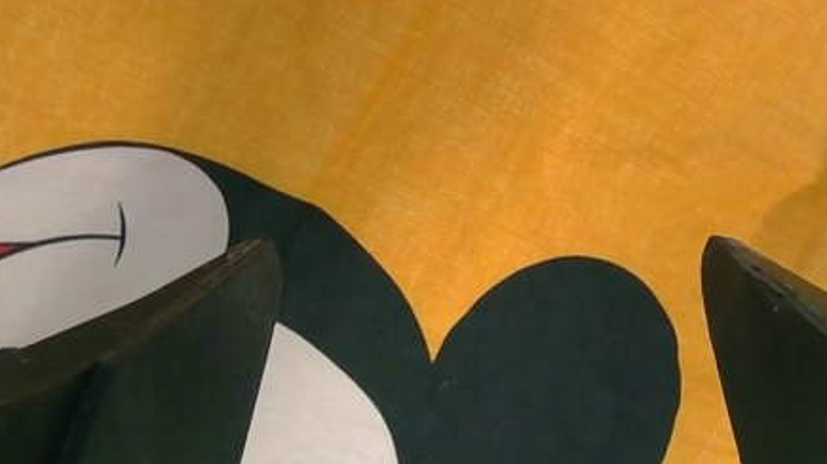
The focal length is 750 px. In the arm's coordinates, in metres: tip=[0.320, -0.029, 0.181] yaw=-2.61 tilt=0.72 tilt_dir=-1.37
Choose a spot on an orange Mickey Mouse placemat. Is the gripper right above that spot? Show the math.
Orange Mickey Mouse placemat: at (483, 8)
Where the gripper would land: (384, 135)
Gap right in the image: about 0.042 m
Gap up in the image: about 0.050 m
Image right, in the arm's axes = (cos(yaw), sin(yaw)) = (cos(-2.61), sin(-2.61)) = (-0.862, -0.507)
Image up, in the arm's axes = (-sin(yaw), cos(yaw)) = (0.507, -0.862)
Move = gap right * image right + gap up * image up = 0.042 * (-0.862, -0.507) + 0.050 * (0.507, -0.862) = (-0.011, -0.064) m
Target = tip + move = (0.320, -0.029) + (-0.011, -0.064) = (0.309, -0.093) m
Length of the move = sqrt((-0.011)^2 + (-0.064)^2) = 0.065 m
Lined up (within 0.02 m)? 0.065 >= 0.02, so no
